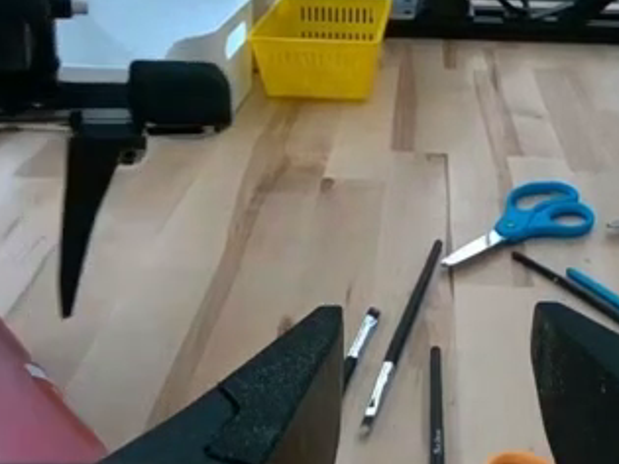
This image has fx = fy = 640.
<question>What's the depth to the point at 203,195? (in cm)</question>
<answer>44.0 centimeters</answer>
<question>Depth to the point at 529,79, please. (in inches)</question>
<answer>23.4 inches</answer>
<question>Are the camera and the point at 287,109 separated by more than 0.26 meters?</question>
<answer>yes</answer>
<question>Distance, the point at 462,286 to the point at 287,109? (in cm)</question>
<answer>27.2 centimeters</answer>
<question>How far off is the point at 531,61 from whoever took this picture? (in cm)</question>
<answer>63.1 centimeters</answer>
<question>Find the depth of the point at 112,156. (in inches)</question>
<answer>10.0 inches</answer>
